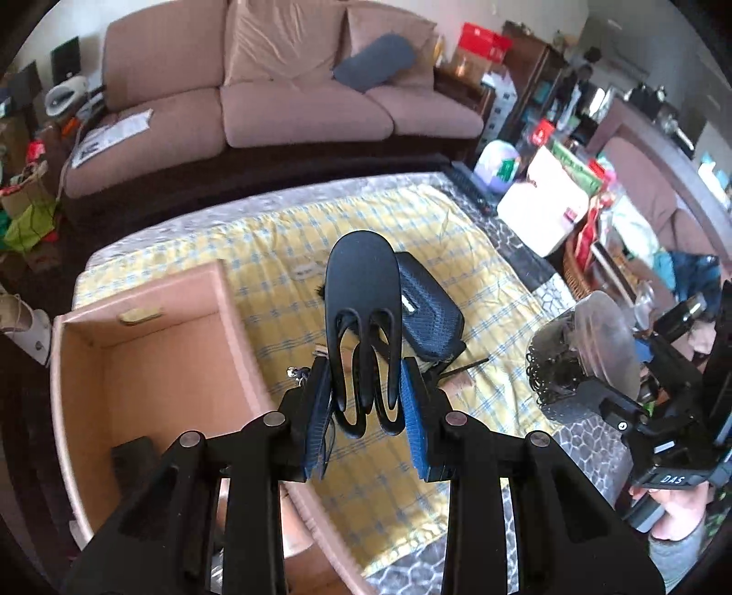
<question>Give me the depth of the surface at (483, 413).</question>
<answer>Approximately 32.4 cm.</answer>
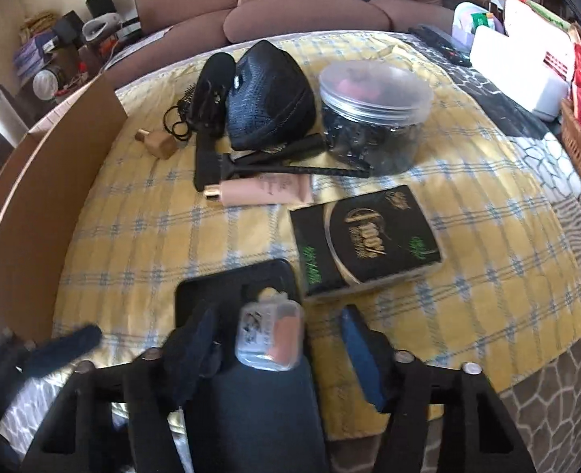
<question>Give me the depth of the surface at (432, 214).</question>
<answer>Approximately 15.3 cm.</answer>
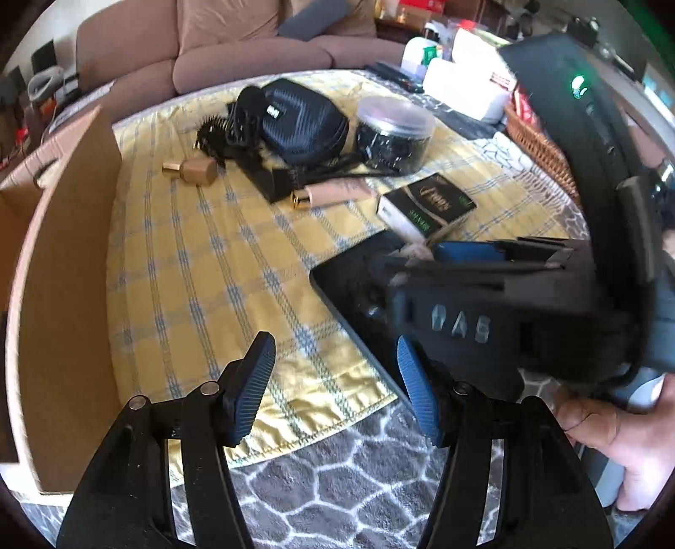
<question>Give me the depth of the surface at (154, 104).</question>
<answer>Approximately 60.2 cm.</answer>
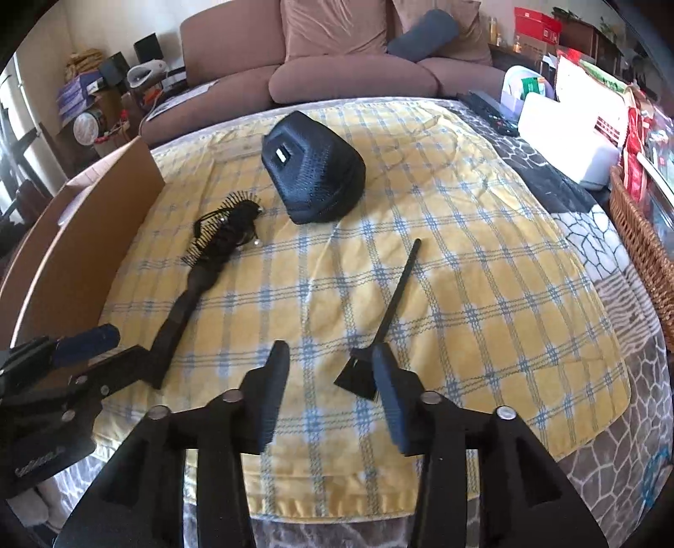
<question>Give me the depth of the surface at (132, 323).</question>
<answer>Approximately 17.8 cm.</answer>
